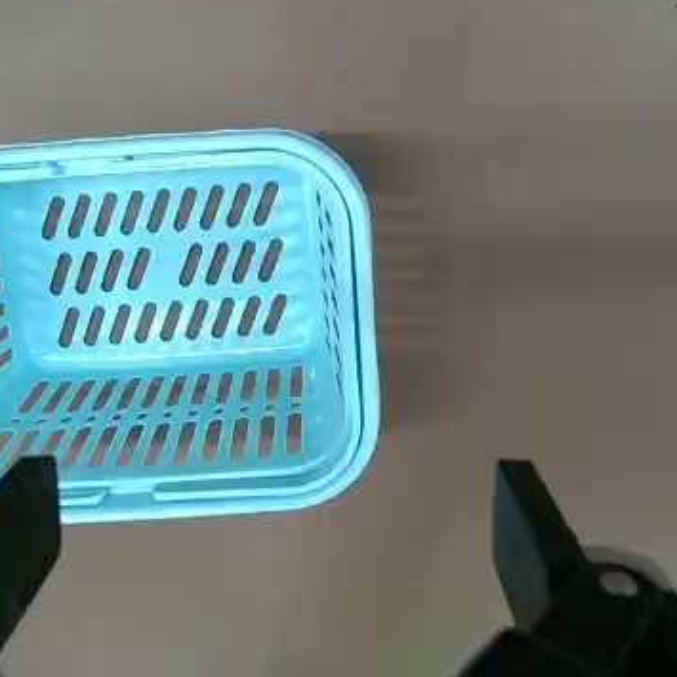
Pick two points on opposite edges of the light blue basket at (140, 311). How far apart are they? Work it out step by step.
Real span ≈ 23.4 cm
Edges: (88, 142), (111, 519)
Span in the image = sqrt((111 - 88)^2 + (519 - 142)^2) = 378 px
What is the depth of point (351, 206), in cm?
42.1
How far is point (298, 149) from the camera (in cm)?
41.6
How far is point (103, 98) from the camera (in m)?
0.588
